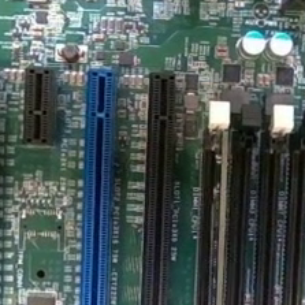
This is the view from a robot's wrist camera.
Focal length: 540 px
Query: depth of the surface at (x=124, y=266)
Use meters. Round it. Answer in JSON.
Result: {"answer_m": 0.19}
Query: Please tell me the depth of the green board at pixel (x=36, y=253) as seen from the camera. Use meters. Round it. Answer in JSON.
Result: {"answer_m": 0.19}
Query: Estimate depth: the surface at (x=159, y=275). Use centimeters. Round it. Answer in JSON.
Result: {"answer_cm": 18}
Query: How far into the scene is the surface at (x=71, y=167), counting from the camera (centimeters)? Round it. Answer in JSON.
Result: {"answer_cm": 19}
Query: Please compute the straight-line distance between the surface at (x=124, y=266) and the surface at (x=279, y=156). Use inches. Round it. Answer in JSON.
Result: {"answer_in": 3}
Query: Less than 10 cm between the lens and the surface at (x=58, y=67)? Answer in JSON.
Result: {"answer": false}
